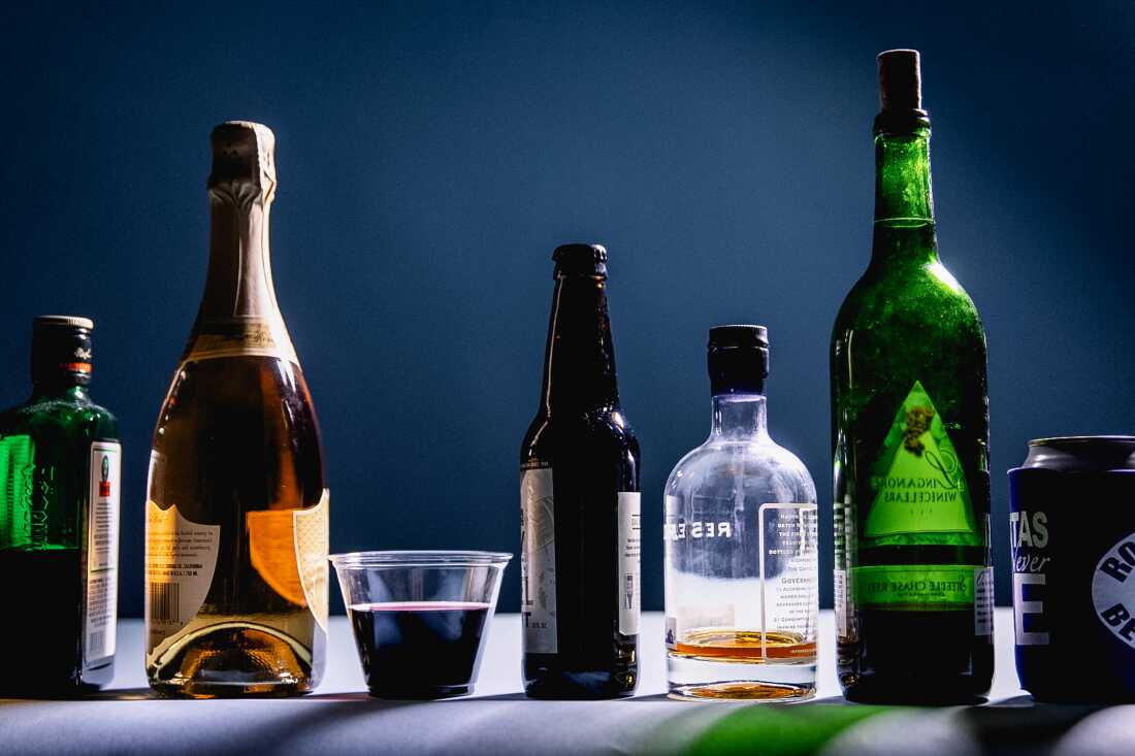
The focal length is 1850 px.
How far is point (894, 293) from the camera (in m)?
0.893
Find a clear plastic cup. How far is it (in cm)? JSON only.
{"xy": [419, 618], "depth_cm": 88.3}
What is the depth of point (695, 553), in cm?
90.5
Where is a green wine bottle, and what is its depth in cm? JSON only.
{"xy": [908, 440], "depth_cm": 85.4}
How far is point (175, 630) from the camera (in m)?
0.897
